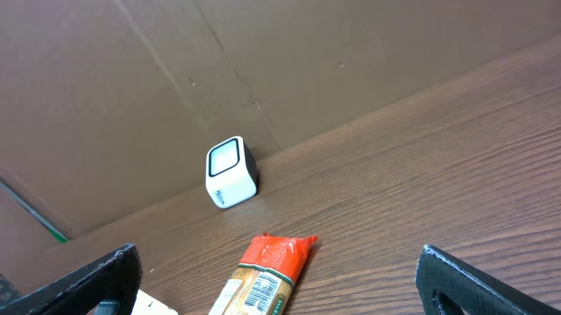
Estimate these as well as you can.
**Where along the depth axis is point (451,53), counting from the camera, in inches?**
About 21.0 in

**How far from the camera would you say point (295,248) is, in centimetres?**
About 32.7 cm

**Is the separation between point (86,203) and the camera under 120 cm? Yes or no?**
Yes

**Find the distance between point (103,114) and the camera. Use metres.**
About 0.689 m

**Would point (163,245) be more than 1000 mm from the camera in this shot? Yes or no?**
No

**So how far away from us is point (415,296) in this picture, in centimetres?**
About 24.6 cm

